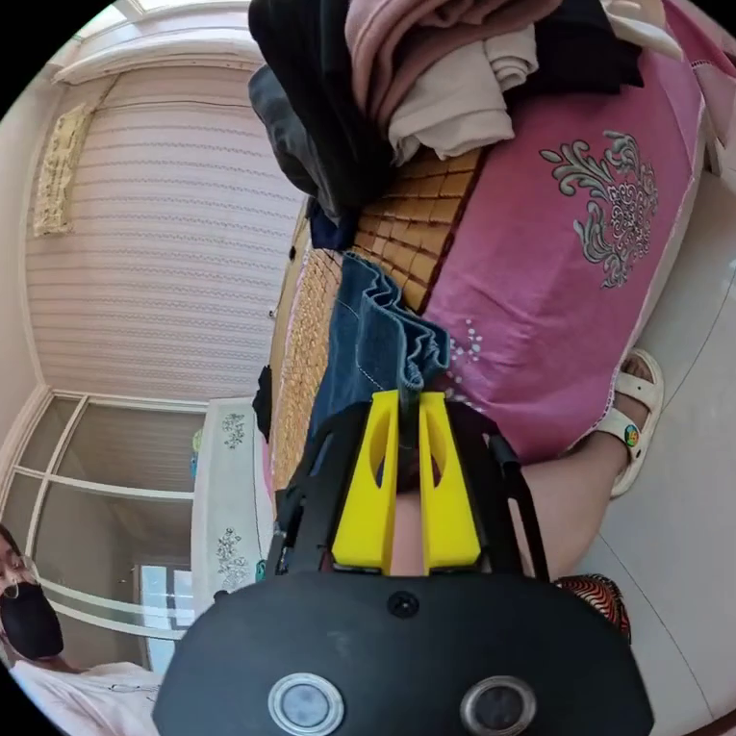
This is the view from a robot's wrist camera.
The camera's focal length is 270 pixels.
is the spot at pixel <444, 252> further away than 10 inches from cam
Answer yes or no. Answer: no
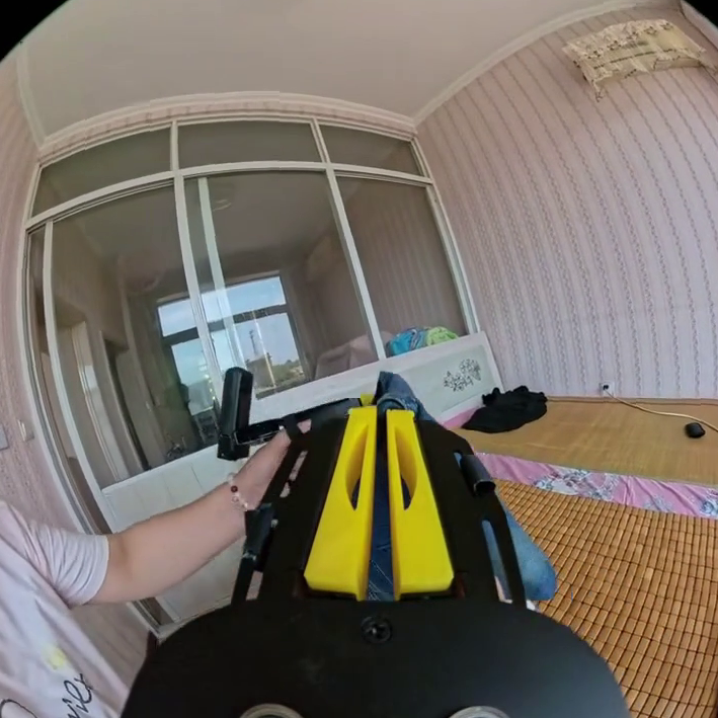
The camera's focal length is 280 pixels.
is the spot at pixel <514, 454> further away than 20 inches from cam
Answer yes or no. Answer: yes
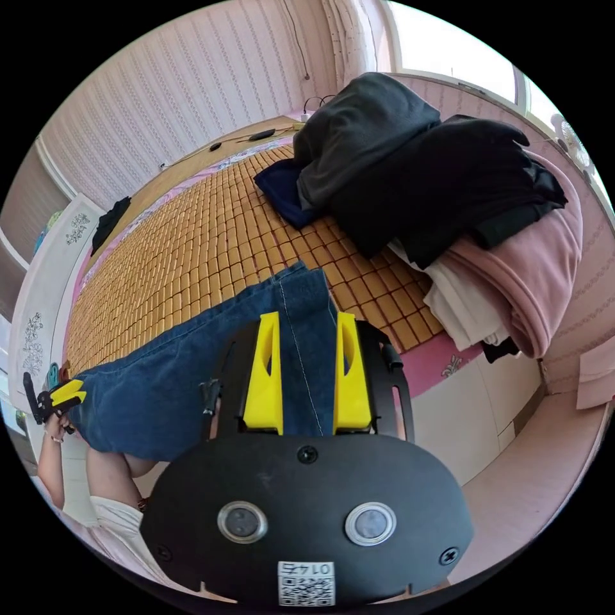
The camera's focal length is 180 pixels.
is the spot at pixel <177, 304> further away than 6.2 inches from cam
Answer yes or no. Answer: yes
